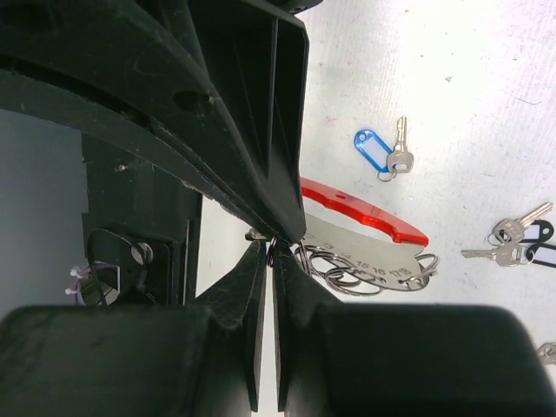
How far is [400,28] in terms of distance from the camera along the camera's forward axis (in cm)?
29.7

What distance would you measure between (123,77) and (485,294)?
1.275 ft

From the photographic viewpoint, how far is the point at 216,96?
0.250 ft

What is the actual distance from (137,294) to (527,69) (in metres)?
0.466

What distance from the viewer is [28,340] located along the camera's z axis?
0.102ft

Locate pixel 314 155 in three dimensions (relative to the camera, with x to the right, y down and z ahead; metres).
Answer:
(0.038, -0.052, 0.345)

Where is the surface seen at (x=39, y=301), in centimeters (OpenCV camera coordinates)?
(-34.6, 13.8, 49.4)

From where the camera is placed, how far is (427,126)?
1.031 ft

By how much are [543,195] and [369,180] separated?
0.510 ft

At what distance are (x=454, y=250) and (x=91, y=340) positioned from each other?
0.368 meters

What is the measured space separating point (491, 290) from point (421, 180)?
136 mm

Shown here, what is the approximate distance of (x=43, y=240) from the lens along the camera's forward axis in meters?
0.458

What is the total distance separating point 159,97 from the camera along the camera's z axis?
0.073m

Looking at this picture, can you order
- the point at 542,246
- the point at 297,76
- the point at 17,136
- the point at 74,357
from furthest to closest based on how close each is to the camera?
the point at 17,136, the point at 542,246, the point at 297,76, the point at 74,357

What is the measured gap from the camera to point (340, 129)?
332mm

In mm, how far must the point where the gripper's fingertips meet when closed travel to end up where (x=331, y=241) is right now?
28

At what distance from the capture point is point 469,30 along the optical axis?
0.938 ft

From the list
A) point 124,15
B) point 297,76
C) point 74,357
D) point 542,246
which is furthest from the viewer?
point 542,246

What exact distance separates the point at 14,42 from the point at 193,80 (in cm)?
2.9

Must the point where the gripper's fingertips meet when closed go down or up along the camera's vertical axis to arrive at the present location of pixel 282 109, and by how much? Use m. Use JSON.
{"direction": "up", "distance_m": 0.055}

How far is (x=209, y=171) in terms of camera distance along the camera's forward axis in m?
0.101

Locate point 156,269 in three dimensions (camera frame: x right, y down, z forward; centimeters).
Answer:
(-14.7, 7.7, 42.0)

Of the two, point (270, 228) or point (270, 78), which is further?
point (270, 228)

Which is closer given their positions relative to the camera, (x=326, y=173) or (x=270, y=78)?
(x=270, y=78)

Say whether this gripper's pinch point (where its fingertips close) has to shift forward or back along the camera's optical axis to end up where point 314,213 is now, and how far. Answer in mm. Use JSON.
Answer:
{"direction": "forward", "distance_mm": 211}

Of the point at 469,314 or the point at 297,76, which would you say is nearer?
the point at 469,314

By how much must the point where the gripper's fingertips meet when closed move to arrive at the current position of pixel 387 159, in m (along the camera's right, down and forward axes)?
(0.109, -0.065, 0.179)
